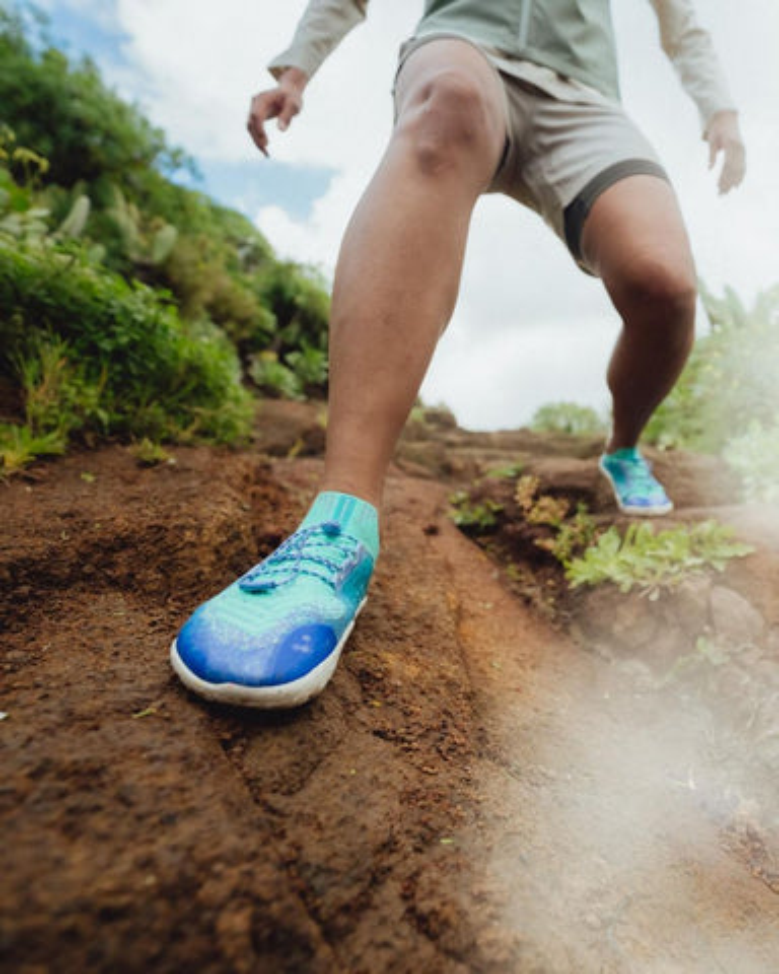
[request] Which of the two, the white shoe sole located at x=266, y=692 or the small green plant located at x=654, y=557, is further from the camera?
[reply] the small green plant
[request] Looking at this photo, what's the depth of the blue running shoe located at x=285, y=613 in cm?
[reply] approx. 46.2 centimetres
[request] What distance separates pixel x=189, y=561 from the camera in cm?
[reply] approx. 64.9 centimetres
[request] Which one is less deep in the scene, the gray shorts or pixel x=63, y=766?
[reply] pixel x=63, y=766
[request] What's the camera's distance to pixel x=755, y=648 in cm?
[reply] approx. 70.0 centimetres
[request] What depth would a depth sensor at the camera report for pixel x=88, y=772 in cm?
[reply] approx. 34.8 centimetres
